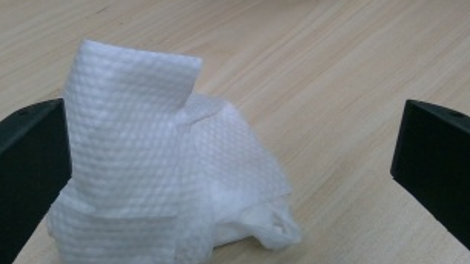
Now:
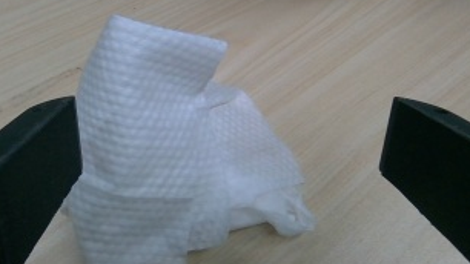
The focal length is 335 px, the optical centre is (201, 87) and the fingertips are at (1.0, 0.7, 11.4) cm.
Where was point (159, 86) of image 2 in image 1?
[136, 106]
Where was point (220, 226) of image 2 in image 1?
[205, 242]
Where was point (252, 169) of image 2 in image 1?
[237, 182]
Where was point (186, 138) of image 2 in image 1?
[167, 156]
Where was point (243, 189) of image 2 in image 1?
[228, 204]
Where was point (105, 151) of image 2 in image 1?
[84, 174]
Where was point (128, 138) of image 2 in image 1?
[106, 161]
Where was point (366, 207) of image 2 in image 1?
[354, 215]
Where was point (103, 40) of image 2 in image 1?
[76, 65]
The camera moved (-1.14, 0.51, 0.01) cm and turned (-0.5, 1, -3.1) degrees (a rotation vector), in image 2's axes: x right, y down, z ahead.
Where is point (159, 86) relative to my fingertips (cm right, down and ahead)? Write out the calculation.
Same point in image 1: (136, 106)
Lens distortion: small
With the camera's turn undone = (136, 106) rotated by (0.5, -1, 3.1) degrees = (129, 99)
Disparity in x = 129 - 159 = -30 px
Pixels from centre = 129 - 201 = -72 px
Depth = (focal length × move right - pixels from centre × move ahead) / disparity = (335 × (-1.14) - (-72) × 0.01) / (-30) = (-381.9 - (-0.72)) / (-30) = -381.18 / (-30) = 12.7 cm
Right of the camera = (x - centre x) × depth / focal length = (159 - 201) × 12.7 / 335 = -1.6 cm
Down from the camera = (y - centre y) × depth / focal length = (86 - 87) × 12.7 / 335 = 0.0 cm
Offset = (right, down, depth) - fingertips = (-1.6, 0.0, 12.7) - (1.0, 0.7, 11.4) = (-2.6, -0.7, 1.3) cm
Between the fingers? no
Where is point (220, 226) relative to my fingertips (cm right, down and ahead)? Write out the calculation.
Same point in image 1: (205, 242)
Lens distortion: small
With the camera's turn undone = (205, 242) rotated by (0.5, -1, 3.1) degrees = (191, 238)
Disparity in x = 191 - 220 = -29 px
Pixels from centre = 191 - 201 = -10 px
Depth = (focal length × move right - pixels from centre × move ahead) / disparity = (335 × (-1.14) - (-10) × 0.01) / (-29) = (-381.9 - (-0.1)) / (-29) = -381.8 / (-29) = 13.2 cm
Right of the camera = (x - centre x) × depth / focal length = (220 - 201) × 13.2 / 335 = 0.7 cm
Down from the camera = (y - centre y) × depth / focal length = (226 - 87) × 13.2 / 335 = 5.5 cm
Offset = (right, down, depth) - fingertips = (0.7, 5.5, 13.2) - (1.0, 0.7, 11.4) = (-0.3, 4.8, 1.8) cm
Between the fingers? no
